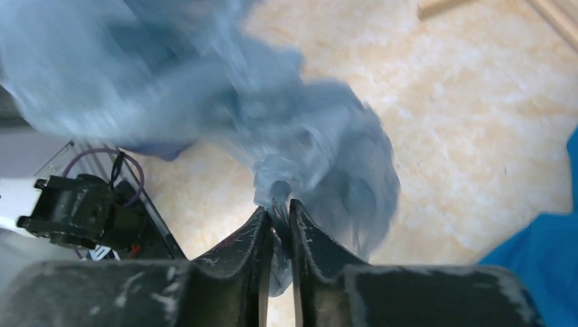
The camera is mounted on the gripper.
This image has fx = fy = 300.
Quick one: depth of pixel (x=67, y=174) in meters? Just the number.
0.571
Quick one: depth of pixel (x=506, y=113) in meters? Just the number.
0.359
Quick one: depth of pixel (x=1, y=101) in meters? Just the number.
0.119
Quick one: depth of pixel (x=74, y=172) in meters? Just the number.
0.569
Quick one: depth of pixel (x=418, y=172) in meters? Just the number.
0.365
Quick one: depth of pixel (x=373, y=259) in meters? Just the number.
0.341
Please report the distance between the lens and pixel (x=272, y=306). (in meters) Just the number.
0.359
Report the point-to-point distance between pixel (x=1, y=101) and pixel (x=67, y=174). (in meters) Just the number.
0.554
